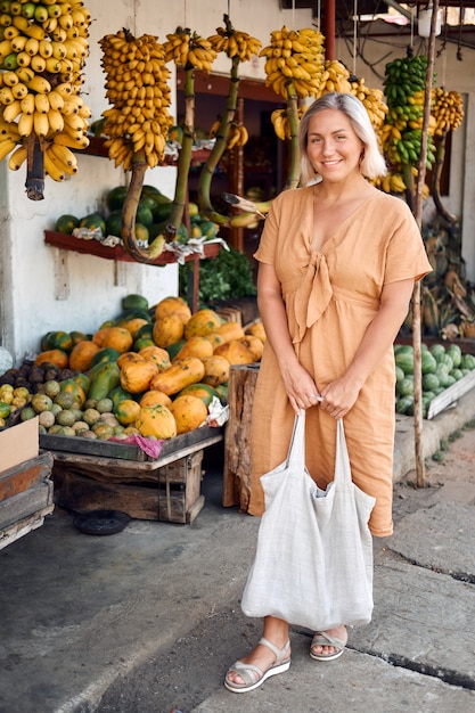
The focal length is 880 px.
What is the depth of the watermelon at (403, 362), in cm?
632.4
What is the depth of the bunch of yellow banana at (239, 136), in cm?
540.6
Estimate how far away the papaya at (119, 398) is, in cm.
445.3
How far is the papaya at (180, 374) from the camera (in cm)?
449.2
